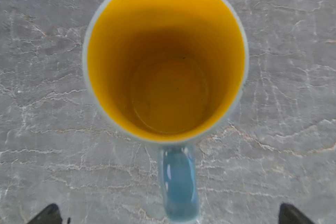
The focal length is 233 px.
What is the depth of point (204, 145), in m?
0.220
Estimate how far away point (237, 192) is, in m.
0.211
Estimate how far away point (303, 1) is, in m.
0.248
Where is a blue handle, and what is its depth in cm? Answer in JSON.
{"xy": [179, 186], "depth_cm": 11.6}
